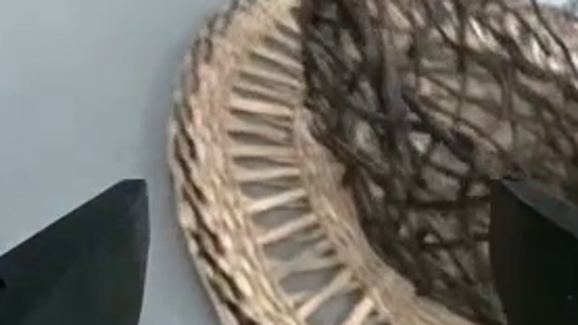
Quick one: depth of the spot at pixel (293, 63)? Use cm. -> Close to 36.9 cm.
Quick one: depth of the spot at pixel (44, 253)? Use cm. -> Close to 7.8 cm.
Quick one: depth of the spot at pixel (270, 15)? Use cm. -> Close to 38.8 cm.
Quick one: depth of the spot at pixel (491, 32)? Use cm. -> Close to 42.0 cm.
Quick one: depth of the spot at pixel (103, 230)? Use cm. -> Close to 8.4 cm.
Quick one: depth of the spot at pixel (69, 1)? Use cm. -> Close to 35.2 cm.
